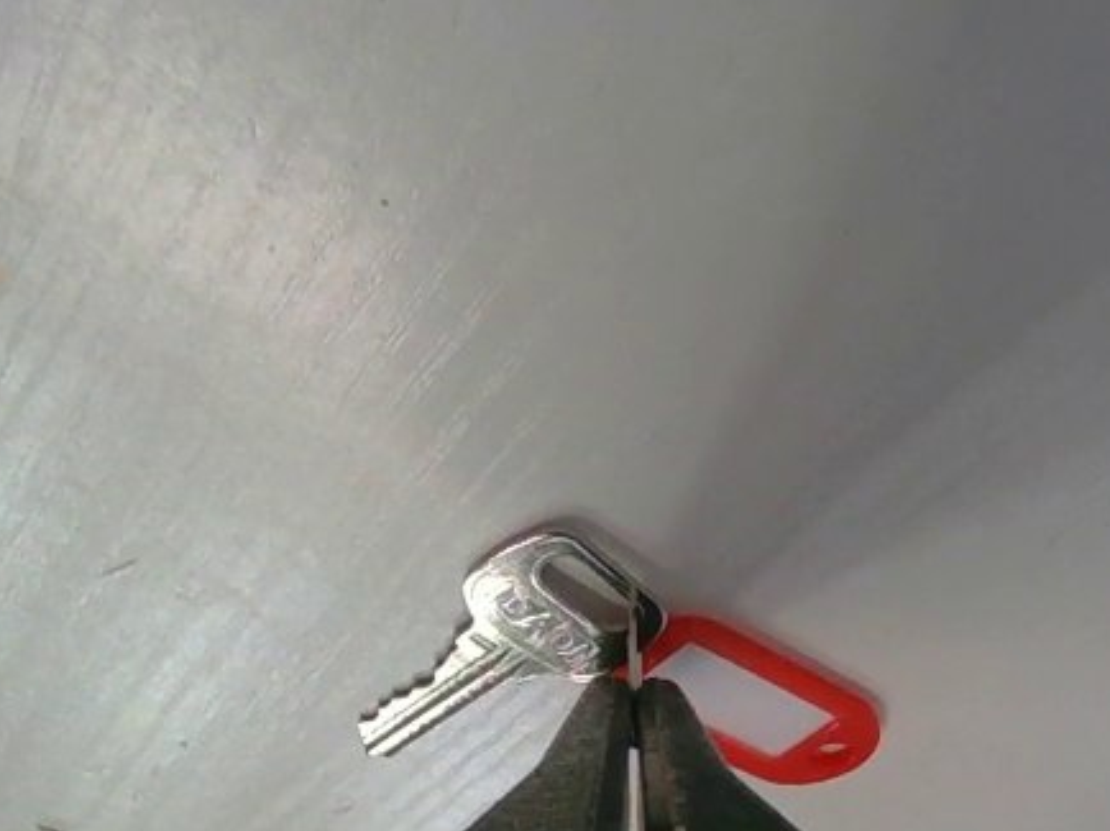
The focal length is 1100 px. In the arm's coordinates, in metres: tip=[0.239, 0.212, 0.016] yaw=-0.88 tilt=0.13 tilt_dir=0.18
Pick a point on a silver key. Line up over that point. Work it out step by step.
Silver key: pixel (505, 635)
Spot straight below the gripper: (627, 653)
Error right in the picture ≈ -0.017 m
Error up in the picture ≈ 0.006 m
Picture right, in the arm's axes = (cos(yaw), sin(yaw)) = (cos(-0.88), sin(-0.88)) = (0.637, -0.771)
Picture up, in the arm's axes = (-sin(yaw), cos(yaw)) = (0.771, 0.637)
Move = error right × picture right + error up × picture up = -0.017 × (0.637, -0.771) + 0.006 × (0.771, 0.637) = (-0.006, 0.017) m
Goal = tip + move = (0.239, 0.212) + (-0.006, 0.017) = (0.233, 0.229) m
Distance to move = √((-0.006)² + 0.017²) = 0.018 m
Lined up already (within 0.02 m)? 0.018 < 0.02, so yes
